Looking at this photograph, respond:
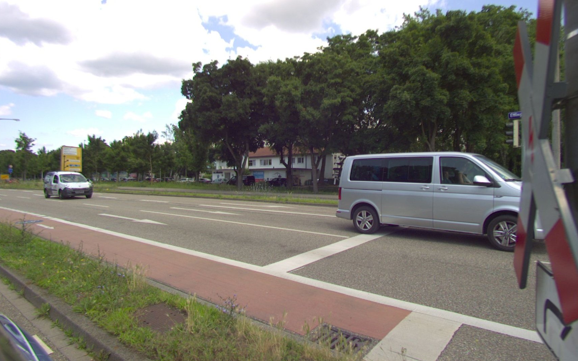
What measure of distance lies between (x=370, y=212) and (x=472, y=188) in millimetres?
2297

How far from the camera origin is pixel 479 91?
20.6 meters

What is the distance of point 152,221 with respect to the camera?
35.0ft

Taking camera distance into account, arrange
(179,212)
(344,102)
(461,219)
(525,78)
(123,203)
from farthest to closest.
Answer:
(344,102) → (123,203) → (179,212) → (461,219) → (525,78)

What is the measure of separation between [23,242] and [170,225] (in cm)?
359

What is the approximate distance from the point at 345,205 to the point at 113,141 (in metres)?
57.1

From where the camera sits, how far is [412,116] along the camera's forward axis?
20.9m

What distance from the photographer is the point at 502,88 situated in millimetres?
21112

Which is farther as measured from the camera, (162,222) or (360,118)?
(360,118)

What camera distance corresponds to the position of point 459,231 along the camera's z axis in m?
6.79

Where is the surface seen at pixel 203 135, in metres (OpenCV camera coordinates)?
(-8.62, -4.44, 33.86)

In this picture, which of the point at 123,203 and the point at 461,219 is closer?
the point at 461,219

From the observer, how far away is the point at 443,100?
19.5 m

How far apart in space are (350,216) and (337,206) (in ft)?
1.52

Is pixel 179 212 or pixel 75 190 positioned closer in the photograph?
pixel 179 212

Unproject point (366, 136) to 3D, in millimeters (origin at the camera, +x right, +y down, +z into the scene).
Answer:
(6445, -3592, 27895)

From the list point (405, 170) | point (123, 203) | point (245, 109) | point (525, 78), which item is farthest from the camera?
point (245, 109)

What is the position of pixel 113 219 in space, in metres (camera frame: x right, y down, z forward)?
(-5.80, 1.27, 11.24)

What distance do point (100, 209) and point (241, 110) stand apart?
16.7 metres

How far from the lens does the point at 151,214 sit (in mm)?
12878

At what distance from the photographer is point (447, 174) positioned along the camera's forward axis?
7.00 meters

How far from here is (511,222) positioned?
6.69 m

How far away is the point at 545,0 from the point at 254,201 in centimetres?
1755
